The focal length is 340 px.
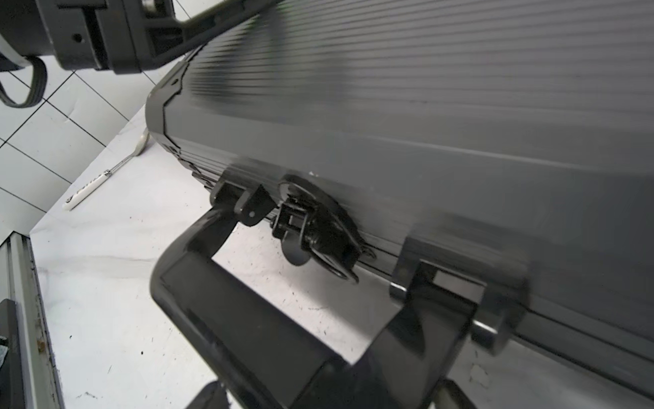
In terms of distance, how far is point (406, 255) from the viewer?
10.2 cm

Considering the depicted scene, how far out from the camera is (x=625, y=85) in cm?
6.5

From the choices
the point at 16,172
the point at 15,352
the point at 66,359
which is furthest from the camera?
the point at 16,172

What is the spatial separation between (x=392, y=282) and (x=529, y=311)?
0.123 feet

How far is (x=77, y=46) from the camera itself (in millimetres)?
126

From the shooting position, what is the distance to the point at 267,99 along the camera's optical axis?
12.6 cm

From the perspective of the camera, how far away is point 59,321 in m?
0.34

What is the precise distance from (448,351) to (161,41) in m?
0.14

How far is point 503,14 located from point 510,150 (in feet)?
0.15

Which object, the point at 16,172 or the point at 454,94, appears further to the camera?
the point at 16,172

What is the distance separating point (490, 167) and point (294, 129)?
0.06 m

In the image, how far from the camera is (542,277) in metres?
0.07

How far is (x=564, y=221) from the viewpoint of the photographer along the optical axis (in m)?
0.06

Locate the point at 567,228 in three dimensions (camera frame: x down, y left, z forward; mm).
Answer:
(4, -45, 63)

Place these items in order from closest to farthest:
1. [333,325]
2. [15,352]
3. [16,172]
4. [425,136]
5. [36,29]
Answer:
[425,136]
[36,29]
[333,325]
[15,352]
[16,172]

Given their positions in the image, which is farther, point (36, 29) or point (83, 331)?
point (83, 331)

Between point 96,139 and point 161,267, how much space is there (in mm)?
602

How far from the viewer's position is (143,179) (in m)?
0.44

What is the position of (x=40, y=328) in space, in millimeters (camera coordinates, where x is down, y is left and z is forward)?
(120, 300, 354)

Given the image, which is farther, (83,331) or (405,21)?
(83,331)

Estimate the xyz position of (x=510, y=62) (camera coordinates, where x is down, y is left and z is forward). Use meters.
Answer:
(-0.033, -0.046, 0.083)

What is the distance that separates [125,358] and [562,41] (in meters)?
0.32

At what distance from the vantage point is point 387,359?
87mm
